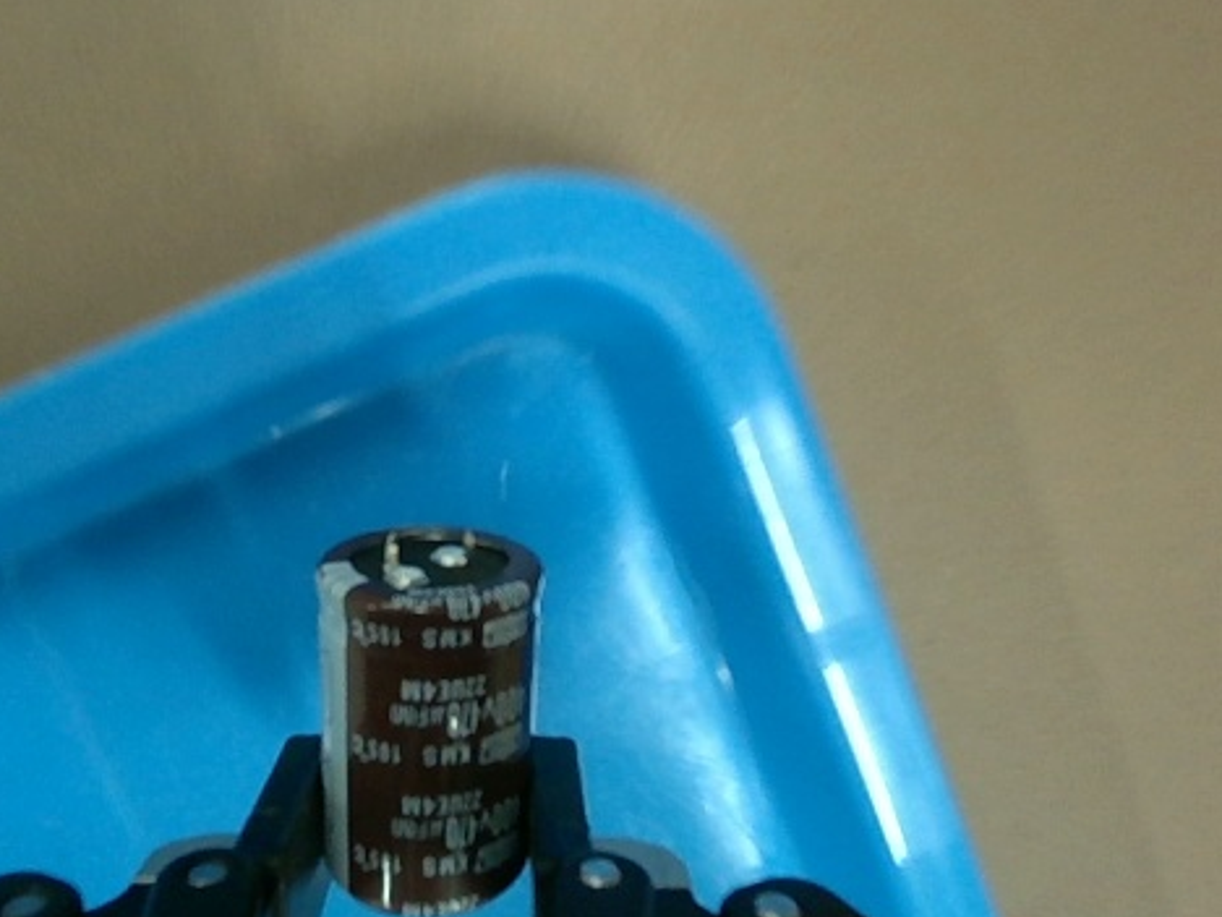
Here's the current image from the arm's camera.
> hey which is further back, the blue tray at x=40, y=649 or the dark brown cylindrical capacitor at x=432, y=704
The blue tray.
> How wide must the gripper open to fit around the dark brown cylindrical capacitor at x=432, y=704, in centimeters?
2.7 centimeters.
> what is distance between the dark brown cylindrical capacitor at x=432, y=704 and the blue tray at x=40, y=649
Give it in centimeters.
8.6 centimeters.
